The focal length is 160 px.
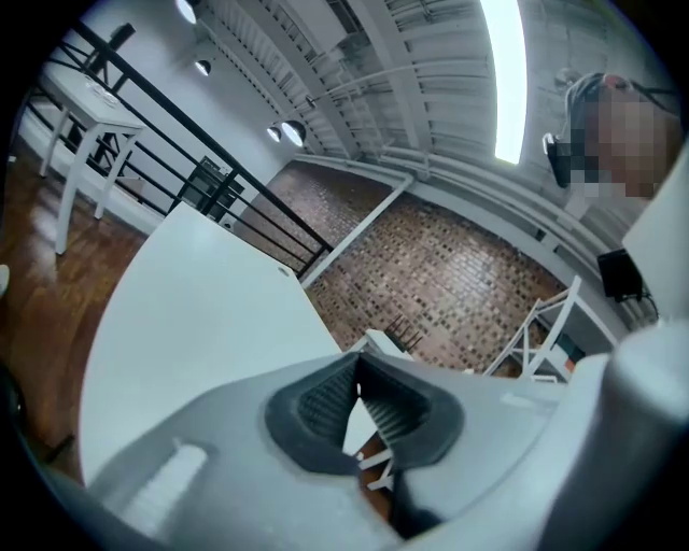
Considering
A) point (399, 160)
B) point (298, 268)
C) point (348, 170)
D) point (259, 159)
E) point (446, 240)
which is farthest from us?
point (259, 159)

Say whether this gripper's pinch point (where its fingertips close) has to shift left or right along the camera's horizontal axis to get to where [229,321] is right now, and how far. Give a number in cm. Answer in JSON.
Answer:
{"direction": "left", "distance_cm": 23.5}

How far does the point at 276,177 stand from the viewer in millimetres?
4385

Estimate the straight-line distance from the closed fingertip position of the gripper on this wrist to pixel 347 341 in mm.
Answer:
1642

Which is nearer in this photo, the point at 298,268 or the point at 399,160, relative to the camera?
the point at 399,160

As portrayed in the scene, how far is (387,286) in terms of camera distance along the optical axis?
1.656 meters

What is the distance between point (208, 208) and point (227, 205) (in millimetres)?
4207

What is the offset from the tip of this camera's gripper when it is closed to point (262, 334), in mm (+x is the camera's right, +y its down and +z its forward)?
(-193, 77, 198)

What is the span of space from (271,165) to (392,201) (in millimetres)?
3993

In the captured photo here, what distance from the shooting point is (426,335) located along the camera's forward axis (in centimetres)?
130.0

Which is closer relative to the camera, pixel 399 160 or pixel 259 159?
pixel 399 160

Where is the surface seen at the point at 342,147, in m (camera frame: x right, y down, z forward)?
(-0.120, -2.343, 2.595)

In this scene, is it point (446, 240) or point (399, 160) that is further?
point (399, 160)

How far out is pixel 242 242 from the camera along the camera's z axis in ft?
1.852

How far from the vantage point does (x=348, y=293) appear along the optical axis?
6.003 ft

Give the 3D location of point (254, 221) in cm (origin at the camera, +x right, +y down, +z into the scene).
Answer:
(-247.9, -135.8, 379.4)

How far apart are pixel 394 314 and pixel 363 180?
2198 millimetres

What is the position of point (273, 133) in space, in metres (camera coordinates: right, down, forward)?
(-1.835, -3.395, 3.022)

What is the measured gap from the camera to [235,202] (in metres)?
4.262

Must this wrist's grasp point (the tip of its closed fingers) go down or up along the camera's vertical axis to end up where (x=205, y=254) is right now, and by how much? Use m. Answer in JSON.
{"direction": "up", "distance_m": 0.100}

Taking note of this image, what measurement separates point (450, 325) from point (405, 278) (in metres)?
0.624

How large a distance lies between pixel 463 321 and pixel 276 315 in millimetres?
1453

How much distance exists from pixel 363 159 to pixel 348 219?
1.549 metres

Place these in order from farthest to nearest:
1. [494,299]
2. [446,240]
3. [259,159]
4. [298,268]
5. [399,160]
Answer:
[259,159], [298,268], [399,160], [446,240], [494,299]

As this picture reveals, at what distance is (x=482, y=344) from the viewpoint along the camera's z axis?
104.8 cm

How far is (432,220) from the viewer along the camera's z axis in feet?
5.558

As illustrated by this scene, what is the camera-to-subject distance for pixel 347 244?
77.09 inches
